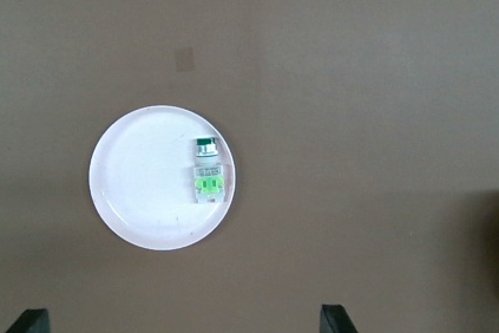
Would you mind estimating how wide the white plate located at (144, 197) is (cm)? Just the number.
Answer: 19
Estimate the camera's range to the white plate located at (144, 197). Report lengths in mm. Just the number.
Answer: 594
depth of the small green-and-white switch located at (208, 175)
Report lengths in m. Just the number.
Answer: 0.57
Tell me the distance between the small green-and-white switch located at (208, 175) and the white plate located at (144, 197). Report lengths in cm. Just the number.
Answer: 9
